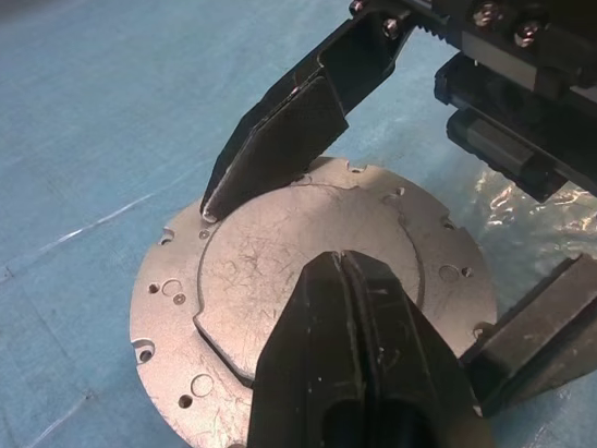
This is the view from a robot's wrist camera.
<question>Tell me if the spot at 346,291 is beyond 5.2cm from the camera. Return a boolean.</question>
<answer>true</answer>
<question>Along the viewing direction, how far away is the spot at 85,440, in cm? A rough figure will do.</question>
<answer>approximately 13cm</answer>
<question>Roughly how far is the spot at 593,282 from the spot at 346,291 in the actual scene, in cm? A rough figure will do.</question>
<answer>approximately 5cm</answer>
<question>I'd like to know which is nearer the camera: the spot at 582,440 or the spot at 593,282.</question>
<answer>the spot at 593,282</answer>
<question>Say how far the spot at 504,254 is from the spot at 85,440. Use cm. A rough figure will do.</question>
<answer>approximately 15cm</answer>
